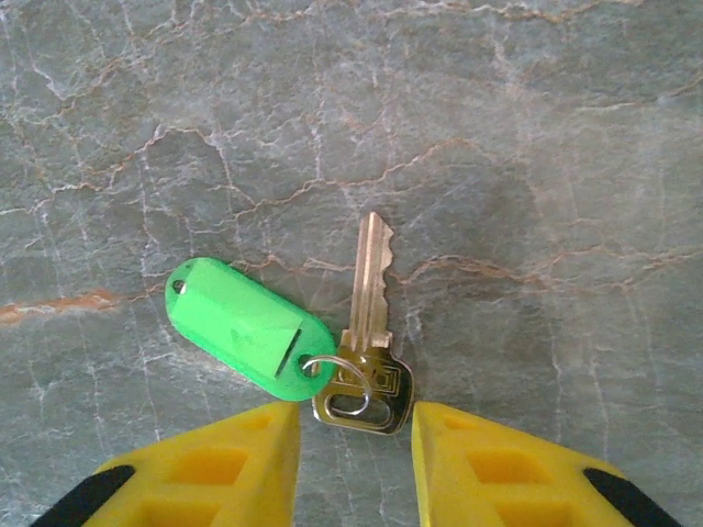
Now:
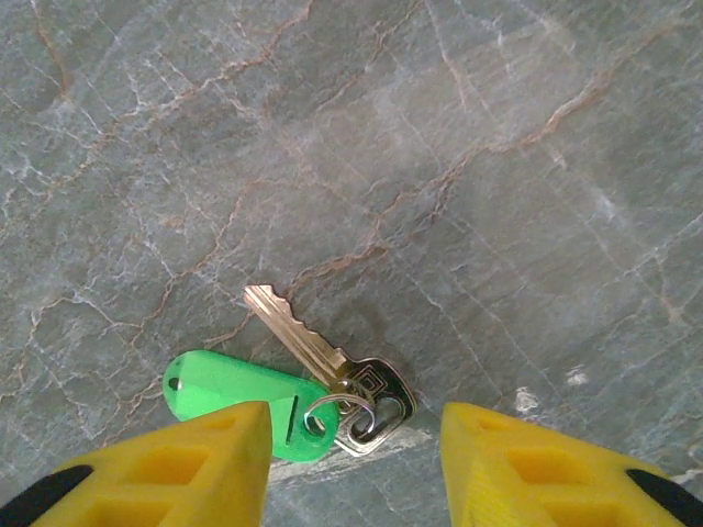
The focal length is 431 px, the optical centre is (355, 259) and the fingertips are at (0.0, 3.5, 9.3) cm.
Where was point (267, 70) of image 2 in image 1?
[555, 35]
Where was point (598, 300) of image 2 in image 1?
out of view
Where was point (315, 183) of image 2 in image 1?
[522, 181]
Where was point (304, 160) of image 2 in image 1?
[528, 152]
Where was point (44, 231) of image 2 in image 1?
[219, 53]
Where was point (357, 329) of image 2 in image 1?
[463, 341]
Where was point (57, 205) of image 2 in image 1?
[248, 36]
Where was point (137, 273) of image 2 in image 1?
[285, 153]
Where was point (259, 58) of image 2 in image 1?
[555, 17]
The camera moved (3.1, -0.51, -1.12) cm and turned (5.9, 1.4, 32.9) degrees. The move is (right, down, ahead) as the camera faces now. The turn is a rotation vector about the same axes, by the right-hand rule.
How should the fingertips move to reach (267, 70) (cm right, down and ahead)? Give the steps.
Same point in image 1: (555, 35)
Lens distortion: small
Corrected for the turn = (555, 35) rotated by (-5.9, -1.4, -32.9) degrees = (401, 24)
Shift in x = 401 − 267 = 134 px
Pixels from centre = 401 − 355 = 46 px
Depth = (focal length × move right − pixels from centre × move ahead) / shift = (431 × 3.1 − 46 × (-1.12)) / 134 = (1336.1 − (-51.52)) / 134 = 1387.62 / 134 = 10.4 cm
Right of the camera = (x − centre x) × depth / focal length = (267 − 355) × 10.4 / 431 = -2.1 cm
Down from the camera = (y − centre y) × depth / focal length = (70 − 259) × 10.4 / 431 = -4.6 cm
From the fingertips = (right, down, depth) − fingertips = (-2.1, -4.6, 10.4) − (0.0, 3.5, 9.3) = (-2.1, -8.1, 1.1) cm
Would closing now pinch that exact spot? no
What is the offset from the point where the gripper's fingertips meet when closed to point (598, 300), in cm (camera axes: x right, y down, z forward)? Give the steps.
Same point in image 1: out of view, so can't triangulate
Estimated depth ≈ 10.0 cm
Right of the camera = (x − centre x) × depth / focal length = (598 − 355) × 10.0 / 431 = 5.6 cm
Down from the camera = (y − centre y) × depth / focal length = (300 − 259) × 10.0 / 431 = 1.0 cm
From the fingertips = (right, down, depth) − fingertips = (5.6, 1.0, 10.0) − (0.0, 3.5, 9.3) = (5.6, -2.5, 0.7) cm
Would closing now pinch that exact spot? no
